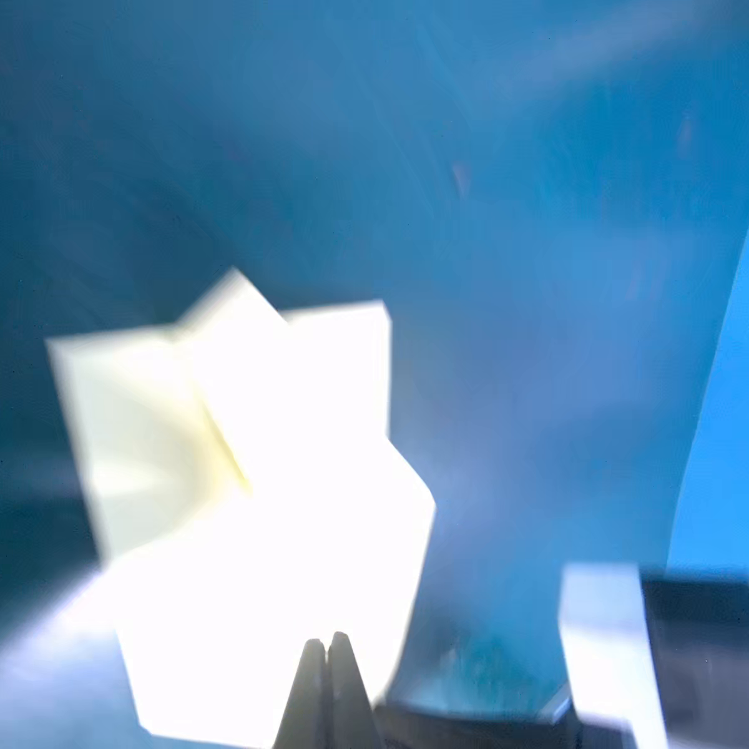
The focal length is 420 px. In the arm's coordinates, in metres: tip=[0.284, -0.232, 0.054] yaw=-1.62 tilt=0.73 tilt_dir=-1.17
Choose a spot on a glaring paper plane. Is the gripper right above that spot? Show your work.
Glaring paper plane: pixel (243, 474)
Where the gripper would land: (230, 549)
Gap right in the picture: about 0.004 m
Gap up in the picture: about 0.022 m
Picture right, in the arm's axes = (cos(yaw), sin(yaw)) = (cos(-1.62), sin(-1.62)) = (-0.049, -0.999)
Picture up, in the arm's axes = (-sin(yaw), cos(yaw)) = (0.999, -0.049)
Move = gap right * picture right + gap up * picture up = 0.004 * (-0.049, -0.999) + 0.022 * (0.999, -0.049) = (0.022, -0.005) m
Goal = tip + move = (0.284, -0.232) + (0.022, -0.005) = (0.306, -0.237) m
Distance to move = sqrt(0.022^2 + (-0.005)^2) = 0.023 m
Lined up (within 0.02 m)? 0.023 >= 0.02, so no
